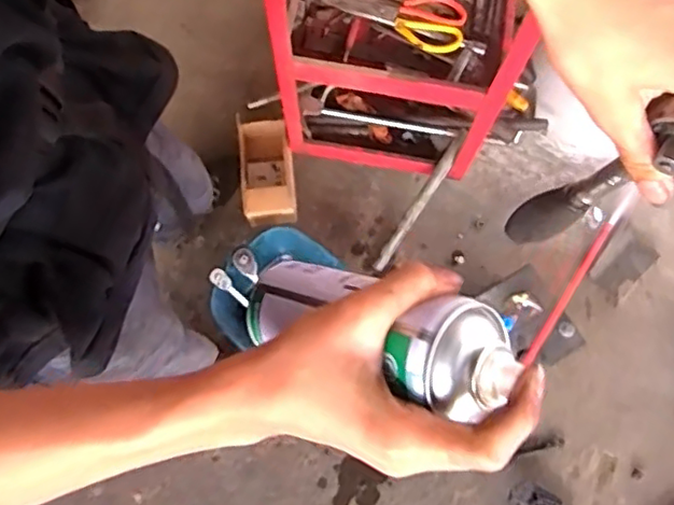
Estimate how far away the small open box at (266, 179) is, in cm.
138.4
